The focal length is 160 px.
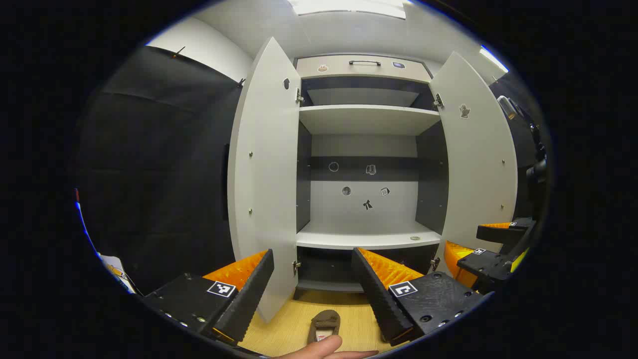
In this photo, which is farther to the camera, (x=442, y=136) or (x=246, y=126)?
(x=442, y=136)

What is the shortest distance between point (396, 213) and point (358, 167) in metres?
0.28

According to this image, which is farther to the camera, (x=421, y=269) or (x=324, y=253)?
(x=324, y=253)

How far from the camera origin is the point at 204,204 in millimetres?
685

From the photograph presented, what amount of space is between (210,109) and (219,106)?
7.3cm

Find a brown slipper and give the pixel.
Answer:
(324, 323)

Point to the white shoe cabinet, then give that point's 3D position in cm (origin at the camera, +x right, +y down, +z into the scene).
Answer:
(366, 119), at (17.4, -25.4, 51.9)

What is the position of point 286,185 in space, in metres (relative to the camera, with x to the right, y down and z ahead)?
(-0.077, 0.010, 0.381)

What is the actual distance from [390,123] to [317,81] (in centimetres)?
33.6

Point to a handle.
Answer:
(364,63)

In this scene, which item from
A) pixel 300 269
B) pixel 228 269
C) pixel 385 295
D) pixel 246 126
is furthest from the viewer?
pixel 300 269

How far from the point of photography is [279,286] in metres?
0.30

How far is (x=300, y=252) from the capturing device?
48.0cm

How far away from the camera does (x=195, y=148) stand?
2.218ft

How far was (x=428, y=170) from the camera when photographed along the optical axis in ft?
1.70

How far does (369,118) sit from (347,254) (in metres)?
0.66

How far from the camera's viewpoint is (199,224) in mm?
641

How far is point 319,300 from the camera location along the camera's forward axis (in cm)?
45.4

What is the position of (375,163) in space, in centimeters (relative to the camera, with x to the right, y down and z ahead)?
(24.4, -8.9, 64.2)

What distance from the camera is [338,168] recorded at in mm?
659
